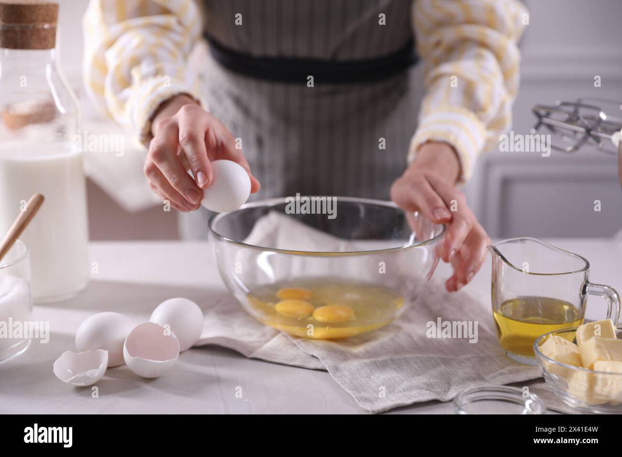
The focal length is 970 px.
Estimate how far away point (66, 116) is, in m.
1.005
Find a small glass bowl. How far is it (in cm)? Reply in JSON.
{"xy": [497, 401], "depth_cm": 78.8}
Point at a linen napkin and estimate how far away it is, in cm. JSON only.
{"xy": [387, 347], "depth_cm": 91.5}
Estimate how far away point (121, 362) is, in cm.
87.5
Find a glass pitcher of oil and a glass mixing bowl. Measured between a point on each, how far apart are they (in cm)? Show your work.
Glass pitcher of oil: at (539, 293), depth ≈ 87.2 cm
Glass mixing bowl: at (325, 262), depth ≈ 94.5 cm
Gap in the image plane ≈ 19.4 cm
Depth gap = 94.5 - 87.2 = 7.3 cm
Straight-line distance = sqrt(gap in the image plane^2 + depth gap^2) = sqrt(19.4^2 + 7.3^2) = 20.7 cm
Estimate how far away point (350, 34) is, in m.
1.298
